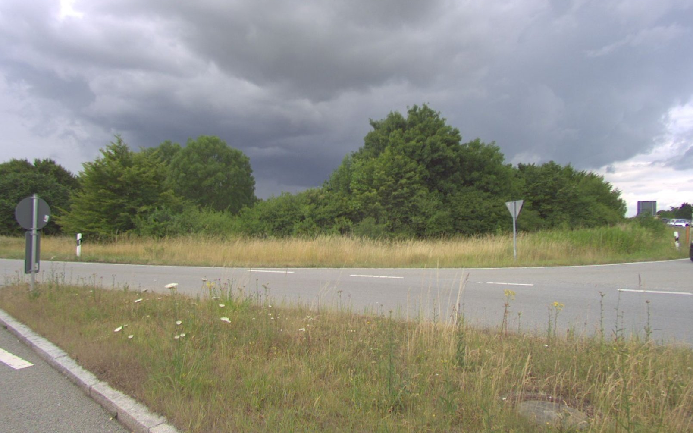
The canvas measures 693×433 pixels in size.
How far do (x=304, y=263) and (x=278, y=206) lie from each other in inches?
480

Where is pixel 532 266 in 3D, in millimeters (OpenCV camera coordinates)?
(6240, 1632, 14981)

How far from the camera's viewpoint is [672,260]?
17.2 meters

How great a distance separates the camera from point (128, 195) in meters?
28.2

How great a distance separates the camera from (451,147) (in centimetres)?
3056

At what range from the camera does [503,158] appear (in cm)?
3097

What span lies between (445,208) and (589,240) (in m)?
9.87

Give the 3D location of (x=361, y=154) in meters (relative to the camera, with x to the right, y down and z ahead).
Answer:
(1.13, -4.77, 34.10)

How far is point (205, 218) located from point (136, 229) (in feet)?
13.3

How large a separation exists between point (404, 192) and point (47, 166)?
4088 cm

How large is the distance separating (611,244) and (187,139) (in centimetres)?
2794

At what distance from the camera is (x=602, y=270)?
44.4ft

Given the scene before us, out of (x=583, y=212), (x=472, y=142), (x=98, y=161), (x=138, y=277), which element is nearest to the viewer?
(x=138, y=277)

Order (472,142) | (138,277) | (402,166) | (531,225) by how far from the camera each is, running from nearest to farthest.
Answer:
(138,277)
(402,166)
(531,225)
(472,142)

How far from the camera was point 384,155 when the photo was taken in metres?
29.4

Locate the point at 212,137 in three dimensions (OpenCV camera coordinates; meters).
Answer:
(-10.63, -6.10, 33.50)

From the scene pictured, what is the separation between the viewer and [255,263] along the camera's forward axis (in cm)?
1655

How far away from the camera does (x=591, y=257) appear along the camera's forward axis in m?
18.7

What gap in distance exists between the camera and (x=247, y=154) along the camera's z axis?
33.1 metres

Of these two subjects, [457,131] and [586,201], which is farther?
[586,201]

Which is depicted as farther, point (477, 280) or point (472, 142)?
point (472, 142)

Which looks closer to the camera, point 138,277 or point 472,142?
point 138,277

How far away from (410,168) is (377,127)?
306 inches
